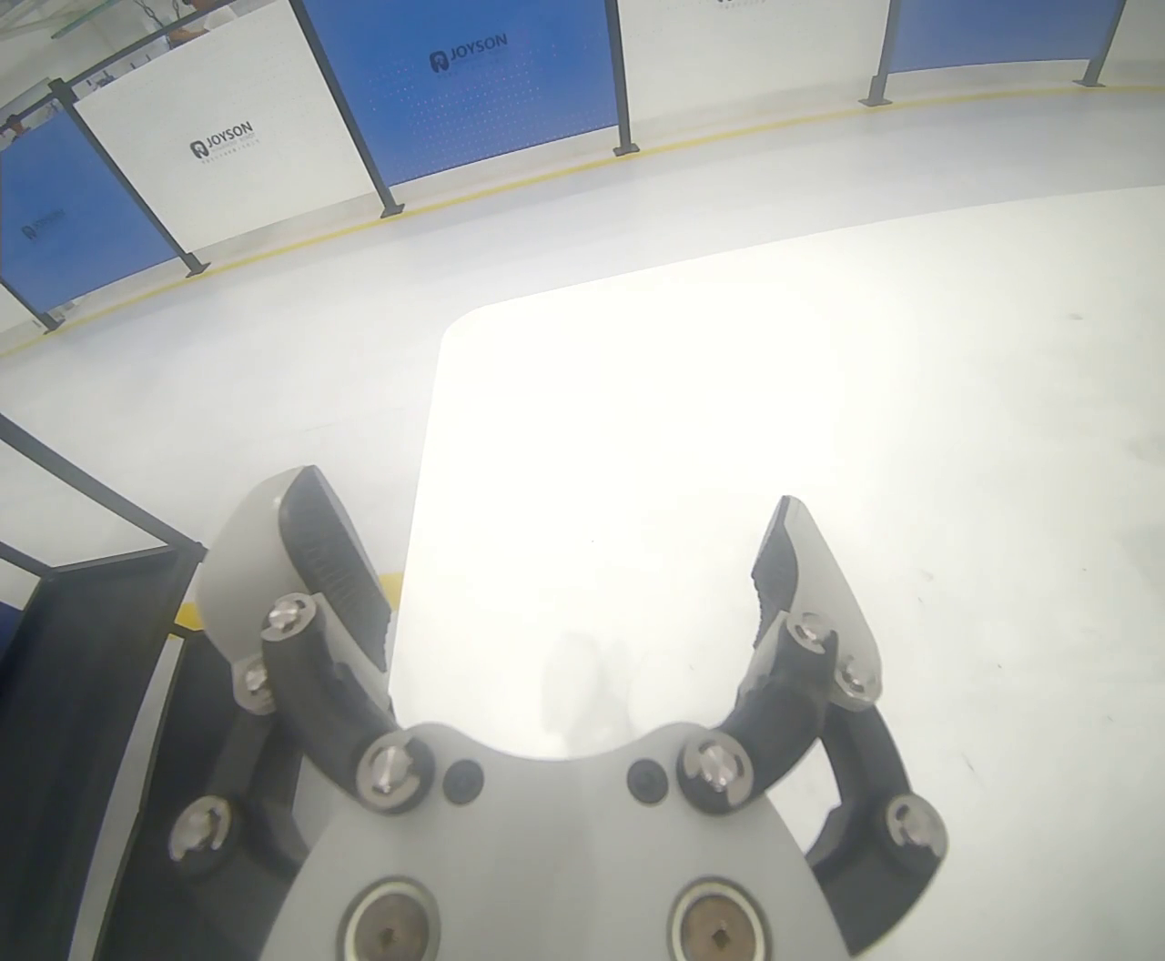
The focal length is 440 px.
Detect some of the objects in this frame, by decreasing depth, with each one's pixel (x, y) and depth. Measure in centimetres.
white partition panel: [238, 129], 230.8 cm
white partition panel: [688, 62], 226.0 cm
blue partition panel: [430, 86], 225.1 cm

